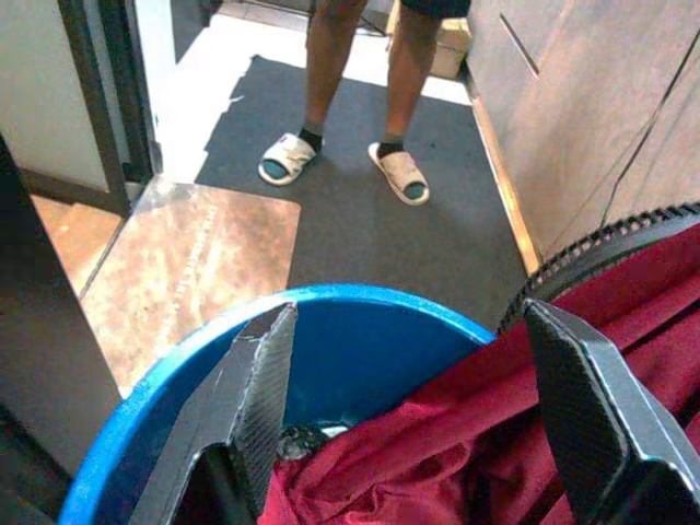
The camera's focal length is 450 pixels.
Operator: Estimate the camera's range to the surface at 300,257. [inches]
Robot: 38.9 inches
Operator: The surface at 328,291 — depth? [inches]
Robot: 12.7 inches
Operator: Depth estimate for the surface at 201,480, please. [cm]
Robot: 6.7 centimeters
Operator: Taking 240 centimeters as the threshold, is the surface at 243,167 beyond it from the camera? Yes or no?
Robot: No
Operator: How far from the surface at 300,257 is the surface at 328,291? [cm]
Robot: 67.3 centimeters
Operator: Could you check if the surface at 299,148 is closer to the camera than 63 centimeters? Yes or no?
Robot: No
